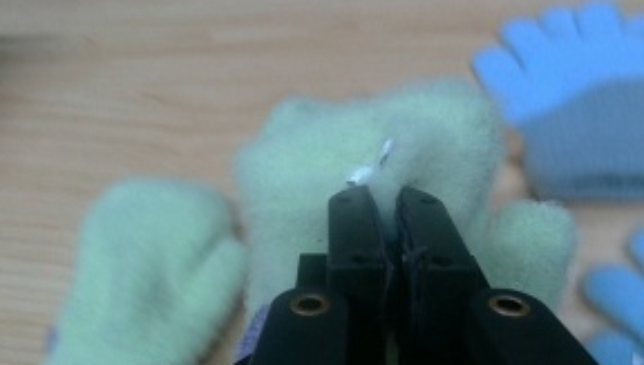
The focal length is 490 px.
(1) Estimate depth: the table at (137, 75). Round it.
Solution: Approximately 31 centimetres.
(2) Let me know whether the surface at (19, 319) is farther from the camera than 28 centimetres.
Solution: No.
(3) Is the separation between the surface at (7, 301) and the camera under 30 centimetres?
Solution: Yes.
(4) Find the depth of the surface at (578, 175). Round it.
Solution: Approximately 18 centimetres.
(5) Between the surface at (175, 101) and the surface at (531, 104), which is further from where the shot was taken?
Solution: The surface at (175, 101).
